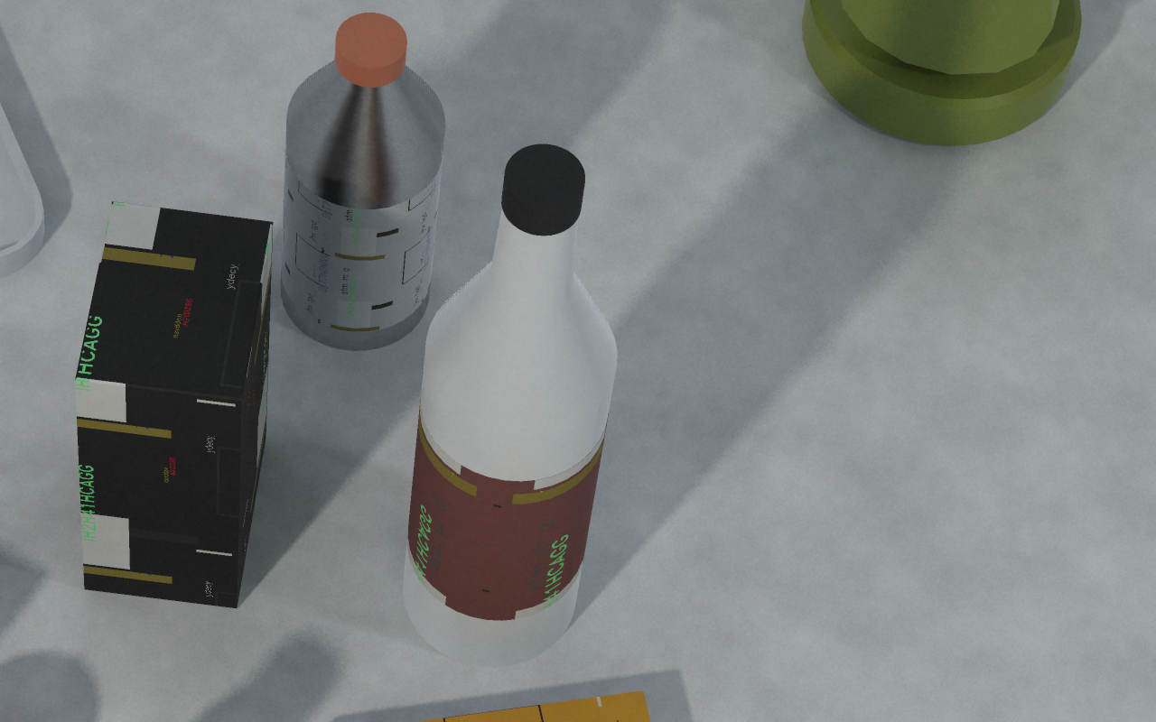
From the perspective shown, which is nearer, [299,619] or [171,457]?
[171,457]

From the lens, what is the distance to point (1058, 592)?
1.629m

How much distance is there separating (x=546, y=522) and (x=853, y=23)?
0.379 m

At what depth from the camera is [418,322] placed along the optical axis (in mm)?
1679

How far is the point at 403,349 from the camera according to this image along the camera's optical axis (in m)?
1.671

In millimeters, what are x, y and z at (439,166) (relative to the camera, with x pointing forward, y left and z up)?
(1594, 60, 85)

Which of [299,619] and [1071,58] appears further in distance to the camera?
[1071,58]

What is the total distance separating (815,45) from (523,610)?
367mm

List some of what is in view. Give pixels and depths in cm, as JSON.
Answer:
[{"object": "bottle", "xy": [361, 191], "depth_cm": 156.9}]

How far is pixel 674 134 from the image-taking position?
175.5 cm

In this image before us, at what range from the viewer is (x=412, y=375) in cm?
166.3

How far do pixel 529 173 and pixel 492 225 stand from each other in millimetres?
360

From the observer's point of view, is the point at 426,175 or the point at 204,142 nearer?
the point at 426,175

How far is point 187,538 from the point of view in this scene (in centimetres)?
154.2

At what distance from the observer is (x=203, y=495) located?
1.513 metres

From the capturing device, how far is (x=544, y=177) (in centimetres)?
135.5

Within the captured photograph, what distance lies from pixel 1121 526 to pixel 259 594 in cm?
38.8

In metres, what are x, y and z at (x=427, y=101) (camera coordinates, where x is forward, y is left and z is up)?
(1.574, 0.064, 0.111)
